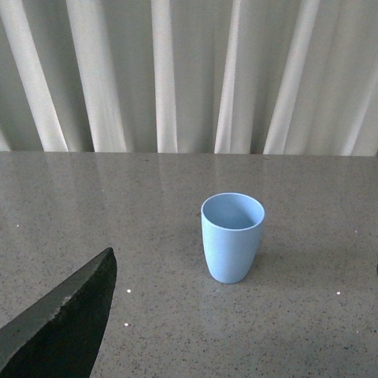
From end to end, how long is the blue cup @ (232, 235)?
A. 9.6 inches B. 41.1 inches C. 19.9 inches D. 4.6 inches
D
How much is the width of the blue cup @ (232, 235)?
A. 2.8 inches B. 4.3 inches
A
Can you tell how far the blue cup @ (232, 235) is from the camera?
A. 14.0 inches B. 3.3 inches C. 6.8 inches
A
